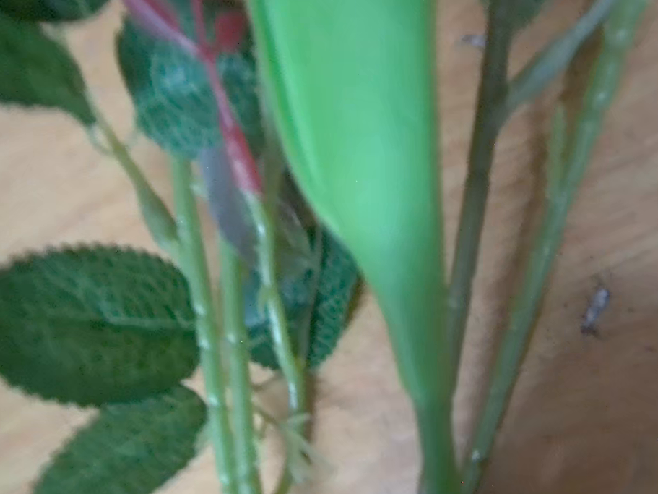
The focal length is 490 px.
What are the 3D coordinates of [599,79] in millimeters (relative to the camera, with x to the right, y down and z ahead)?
(49, -29, 83)

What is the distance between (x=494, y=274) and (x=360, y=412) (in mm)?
42

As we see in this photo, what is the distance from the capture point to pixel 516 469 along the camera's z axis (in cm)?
8.9

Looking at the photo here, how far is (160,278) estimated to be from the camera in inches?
4.46

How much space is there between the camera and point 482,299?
94 millimetres

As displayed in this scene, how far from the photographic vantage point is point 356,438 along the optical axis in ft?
0.359

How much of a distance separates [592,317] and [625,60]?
1.75 inches

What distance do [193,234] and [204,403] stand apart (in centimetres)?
3.5

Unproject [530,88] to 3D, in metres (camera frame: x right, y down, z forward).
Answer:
(0.037, -0.028, 0.087)

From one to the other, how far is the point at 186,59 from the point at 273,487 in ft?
0.284

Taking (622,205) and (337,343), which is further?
(337,343)

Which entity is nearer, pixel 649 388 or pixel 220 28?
pixel 649 388

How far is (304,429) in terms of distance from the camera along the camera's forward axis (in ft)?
0.382

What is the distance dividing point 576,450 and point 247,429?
6.6 centimetres

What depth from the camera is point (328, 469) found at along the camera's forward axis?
113 mm

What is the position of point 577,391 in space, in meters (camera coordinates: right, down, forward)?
(0.047, 0.026, 0.083)

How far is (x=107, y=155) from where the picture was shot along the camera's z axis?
0.488 ft

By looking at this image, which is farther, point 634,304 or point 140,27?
point 140,27

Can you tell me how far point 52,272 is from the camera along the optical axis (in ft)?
0.346

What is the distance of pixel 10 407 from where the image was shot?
0.171m
